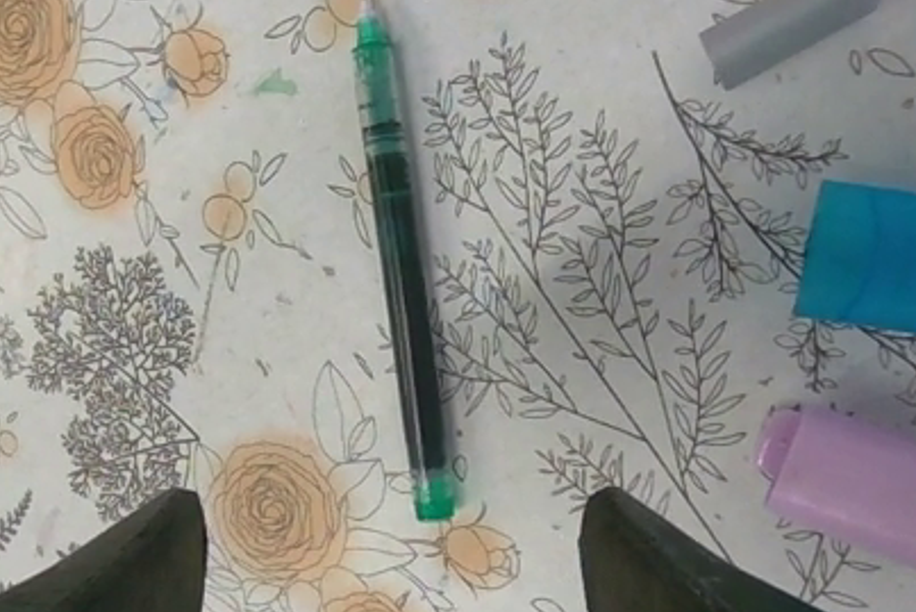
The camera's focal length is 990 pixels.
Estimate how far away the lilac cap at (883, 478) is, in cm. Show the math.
Physical size ≈ 2.2 cm
Edge pixels: (859, 544), (900, 436)
Size in pixels = √((900 − 859)² + (544 − 436)²) = 116 px
Depth = focal length × physical size ÷ size in pixels = 990 × 2.2 ÷ 116 = 18.8 cm
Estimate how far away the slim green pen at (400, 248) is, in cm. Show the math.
Physical size ≈ 12.0 cm
Edge pixels: (366, 1), (438, 519)
Size in pixels = √((438 − 366)² + (519 − 1)²) = 523 px
Depth = focal length × physical size ÷ size in pixels = 990 × 12.0 ÷ 523 = 22.7 cm
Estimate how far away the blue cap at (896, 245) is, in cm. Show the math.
Physical size ≈ 2.5 cm
Edge pixels: (884, 327), (904, 192)
Size in pixels = √((904 − 884)² + (327 − 192)²) = 136 px
Depth = focal length × physical size ÷ size in pixels = 990 × 2.5 ÷ 136 = 18.2 cm
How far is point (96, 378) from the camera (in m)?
0.28
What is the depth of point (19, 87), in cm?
26.7
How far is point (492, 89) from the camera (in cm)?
21.8
